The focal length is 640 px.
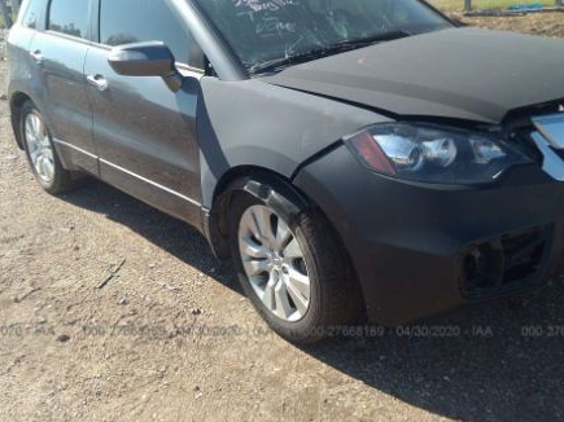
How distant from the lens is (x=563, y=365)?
2805 millimetres

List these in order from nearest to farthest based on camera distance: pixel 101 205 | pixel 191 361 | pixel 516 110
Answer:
pixel 516 110
pixel 191 361
pixel 101 205

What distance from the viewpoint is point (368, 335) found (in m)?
3.15

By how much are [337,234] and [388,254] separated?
267 mm

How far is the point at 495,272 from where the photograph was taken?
8.11 feet

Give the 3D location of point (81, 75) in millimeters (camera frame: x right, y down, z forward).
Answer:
(-1316, -888, 4184)

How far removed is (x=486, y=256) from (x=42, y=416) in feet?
6.61

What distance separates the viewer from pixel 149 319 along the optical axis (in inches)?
138

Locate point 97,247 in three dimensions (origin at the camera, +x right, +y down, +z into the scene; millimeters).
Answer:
(-1253, 249, 4418)

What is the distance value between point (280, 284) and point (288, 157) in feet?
2.21

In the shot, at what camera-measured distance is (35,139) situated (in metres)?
5.33

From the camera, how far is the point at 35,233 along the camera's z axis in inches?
187

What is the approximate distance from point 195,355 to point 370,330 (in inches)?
33.8

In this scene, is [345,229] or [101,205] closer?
[345,229]

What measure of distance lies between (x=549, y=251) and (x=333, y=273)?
85 centimetres

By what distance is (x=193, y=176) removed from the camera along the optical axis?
336 cm

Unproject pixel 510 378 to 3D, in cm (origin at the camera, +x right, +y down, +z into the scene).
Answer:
(98, 72, 277)

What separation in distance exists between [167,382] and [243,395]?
1.25 ft

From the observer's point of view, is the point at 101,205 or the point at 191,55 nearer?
the point at 191,55

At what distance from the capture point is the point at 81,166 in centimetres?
462

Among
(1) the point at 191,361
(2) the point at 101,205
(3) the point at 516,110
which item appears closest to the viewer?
(3) the point at 516,110

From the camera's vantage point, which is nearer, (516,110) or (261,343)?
(516,110)

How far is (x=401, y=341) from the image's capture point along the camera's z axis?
10.2 ft
